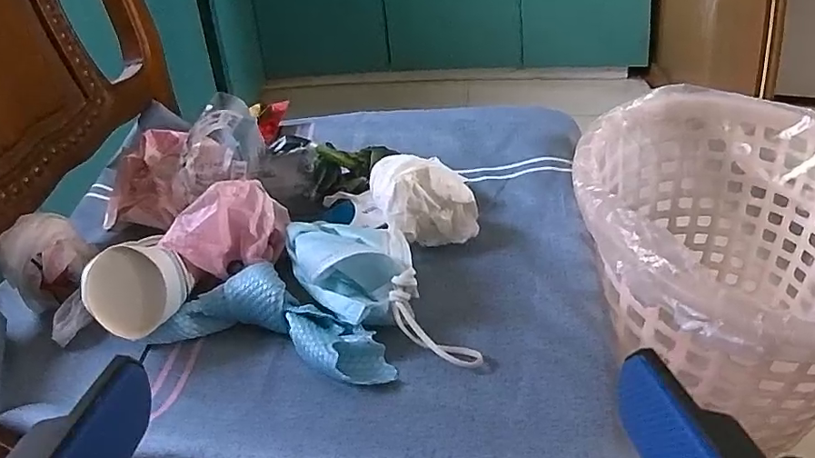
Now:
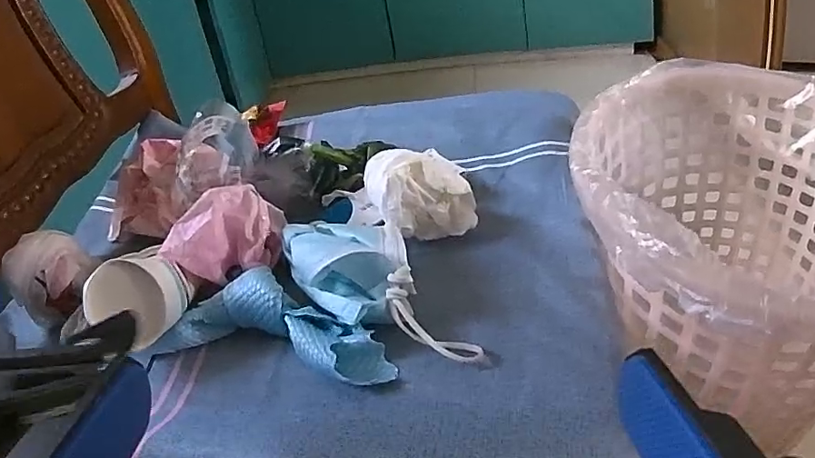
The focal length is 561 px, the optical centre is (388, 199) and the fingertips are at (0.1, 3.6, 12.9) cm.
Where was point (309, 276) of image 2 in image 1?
[312, 275]
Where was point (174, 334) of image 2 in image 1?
[172, 326]
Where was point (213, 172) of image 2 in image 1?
[217, 165]
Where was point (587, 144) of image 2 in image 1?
[590, 161]
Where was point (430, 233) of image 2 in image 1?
[431, 239]
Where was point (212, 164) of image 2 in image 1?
[216, 157]
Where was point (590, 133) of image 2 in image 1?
[592, 151]
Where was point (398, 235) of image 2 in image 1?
[402, 239]
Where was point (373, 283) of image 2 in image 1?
[376, 285]
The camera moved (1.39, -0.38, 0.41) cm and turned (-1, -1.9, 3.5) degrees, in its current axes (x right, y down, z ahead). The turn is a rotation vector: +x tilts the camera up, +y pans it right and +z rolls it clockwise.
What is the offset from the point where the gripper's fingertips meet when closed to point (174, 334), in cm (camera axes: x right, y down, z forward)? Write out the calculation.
Same point in image 1: (172, 326)
Lens distortion: significant, but it mostly cancels in the depth
Without the rotation = (172, 326) rotated by (1, 1.9, -3.5) degrees = (202, 326)
Parallax in x = 202 - 174 = 28 px
Pixels from centre = 202 - 388 = -186 px
Depth = (focal length * move right - pixels from centre * move ahead) / parallax = (561 * 1.39 - (-186) * 0.41) / 28 = (779.79 - (-76.26)) / 28 = 856.05 / 28 = 30.6 cm
Right of the camera ≈ -12.5 cm
Down from the camera ≈ 8.0 cm
From the fingertips = (right, down, depth) - fingertips = (-12.5, 8.0, 30.6) - (0.1, 3.6, 12.9) = (-12.6, 4.4, 17.7) cm
Between the fingers? no
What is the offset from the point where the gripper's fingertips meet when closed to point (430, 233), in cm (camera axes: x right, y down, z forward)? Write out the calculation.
Same point in image 1: (431, 239)
Lens distortion: small
Without the rotation = (431, 239) rotated by (1, 1.9, -3.5) degrees = (452, 226)
Parallax in x = 452 - 430 = 22 px
Pixels from centre = 452 - 388 = 64 px
Depth = (focal length * move right - pixels from centre * move ahead) / parallax = (561 * 1.39 - 64 * 0.41) / 22 = (779.79 - 26.24) / 22 = 753.55 / 22 = 34.3 cm
Right of the camera = (x - centre x) * depth / focal length = (430 - 388) * 34.3 / 561 = 2.6 cm
Down from the camera = (y - centre y) * depth / focal length = (233 - 199) * 34.3 / 561 = 2.1 cm
From the fingertips = (right, down, depth) - fingertips = (2.6, 2.1, 34.3) - (0.1, 3.6, 12.9) = (2.5, -1.5, 21.4) cm
Between the fingers? no
